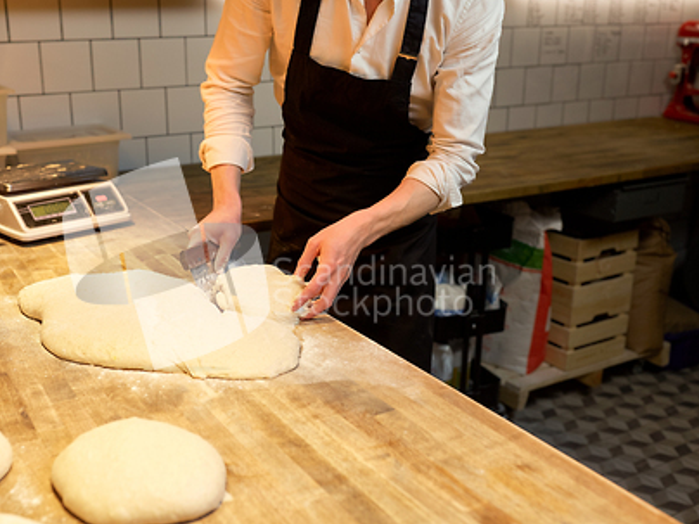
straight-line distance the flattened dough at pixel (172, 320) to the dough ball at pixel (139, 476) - 0.38 meters
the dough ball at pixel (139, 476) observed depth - 1.28 meters
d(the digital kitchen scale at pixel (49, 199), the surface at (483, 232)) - 1.06 meters
